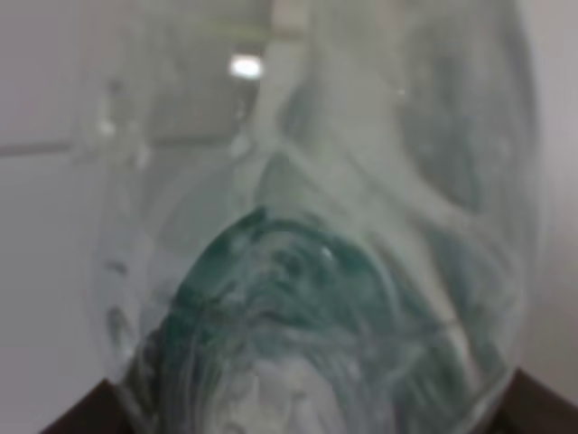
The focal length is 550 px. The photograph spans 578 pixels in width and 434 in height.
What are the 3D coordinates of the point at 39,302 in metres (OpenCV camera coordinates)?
(-0.144, 0.051, 0.320)

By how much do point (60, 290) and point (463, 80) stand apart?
0.804ft

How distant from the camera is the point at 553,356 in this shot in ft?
0.730

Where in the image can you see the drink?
(307, 272)

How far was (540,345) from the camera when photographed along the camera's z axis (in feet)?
0.745

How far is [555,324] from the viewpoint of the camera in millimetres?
218

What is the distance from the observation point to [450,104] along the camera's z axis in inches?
10.32

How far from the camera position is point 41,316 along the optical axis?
0.320 m

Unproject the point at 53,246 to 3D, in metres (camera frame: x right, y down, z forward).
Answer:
(-0.135, 0.019, 0.319)

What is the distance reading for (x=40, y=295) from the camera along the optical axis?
1.051 ft

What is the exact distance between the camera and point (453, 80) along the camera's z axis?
0.262 metres

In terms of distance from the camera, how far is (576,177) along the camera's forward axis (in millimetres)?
209
